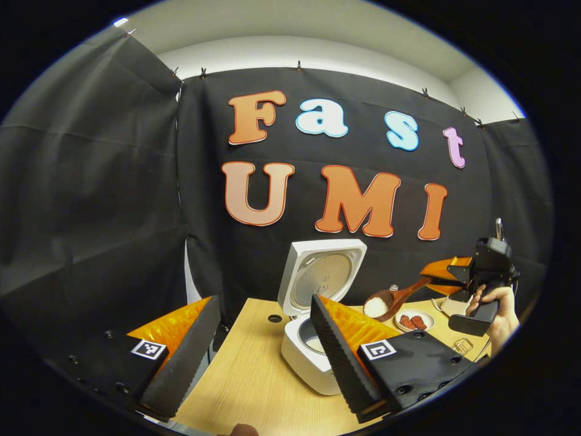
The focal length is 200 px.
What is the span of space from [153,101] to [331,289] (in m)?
1.102

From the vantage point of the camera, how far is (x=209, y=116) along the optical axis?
2.575 ft

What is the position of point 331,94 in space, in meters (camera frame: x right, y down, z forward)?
(0.223, -0.664, 0.737)

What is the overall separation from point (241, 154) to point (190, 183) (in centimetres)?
30.9

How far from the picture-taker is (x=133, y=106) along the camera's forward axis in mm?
437

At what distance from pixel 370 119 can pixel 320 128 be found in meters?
0.261

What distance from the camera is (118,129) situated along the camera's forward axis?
0.394 meters

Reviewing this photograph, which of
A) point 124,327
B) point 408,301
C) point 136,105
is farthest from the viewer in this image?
point 408,301

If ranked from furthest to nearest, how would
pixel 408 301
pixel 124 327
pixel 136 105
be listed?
1. pixel 408 301
2. pixel 136 105
3. pixel 124 327

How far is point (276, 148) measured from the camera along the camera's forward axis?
2.585 ft

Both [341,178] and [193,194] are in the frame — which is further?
[193,194]

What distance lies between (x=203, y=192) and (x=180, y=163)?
8.36 inches

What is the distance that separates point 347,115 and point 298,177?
417 mm

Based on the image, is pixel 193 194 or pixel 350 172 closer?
pixel 350 172

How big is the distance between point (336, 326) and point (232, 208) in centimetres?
82.7

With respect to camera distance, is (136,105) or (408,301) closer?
(136,105)

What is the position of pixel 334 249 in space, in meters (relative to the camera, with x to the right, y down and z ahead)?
(0.104, 0.081, 0.433)

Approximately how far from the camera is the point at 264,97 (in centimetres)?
75.4

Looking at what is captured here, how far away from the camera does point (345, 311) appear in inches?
4.59

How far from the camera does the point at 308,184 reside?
796 mm

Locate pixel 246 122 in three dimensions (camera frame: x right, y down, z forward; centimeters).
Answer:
(-19.0, -50.8, 77.8)

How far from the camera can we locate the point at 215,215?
905 mm

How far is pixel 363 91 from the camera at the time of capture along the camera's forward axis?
2.377 ft
